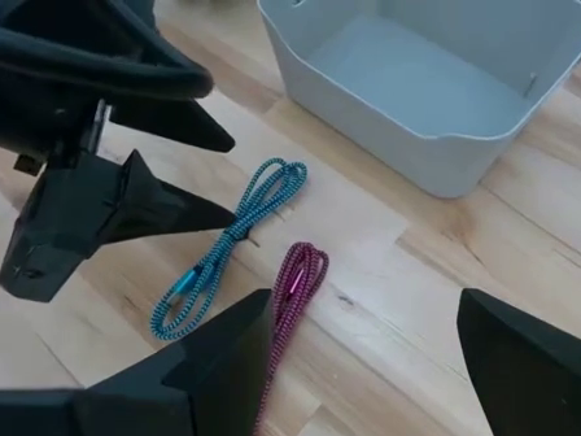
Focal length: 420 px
How far is the white bin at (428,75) displaced sideways from the gripper fingers, in m?
=> 0.072 metres to the right
Measured only along the gripper's pointing direction, how far away from the fingertips is the white bin, in m?
=> approx. 0.278 metres
